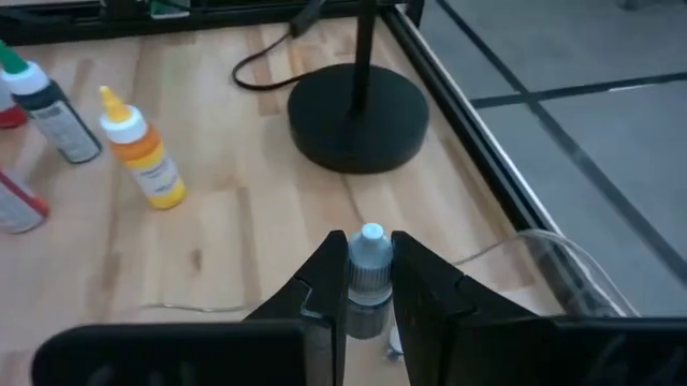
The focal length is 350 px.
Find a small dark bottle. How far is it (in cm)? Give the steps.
Location: (39, 95)
Endpoints: (28, 115), (60, 88)
Span in the image = sqrt((60 - 28)^2 + (115 - 88)^2) = 42 px
Actual span: about 3.3 cm
Distance = focal length * actual span / span in the image = 350 * 3.3 / 42 = 27.5 cm
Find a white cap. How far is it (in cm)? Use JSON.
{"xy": [125, 132], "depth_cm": 24.6}
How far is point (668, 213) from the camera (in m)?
1.397
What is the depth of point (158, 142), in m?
0.273
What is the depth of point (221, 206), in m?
0.319
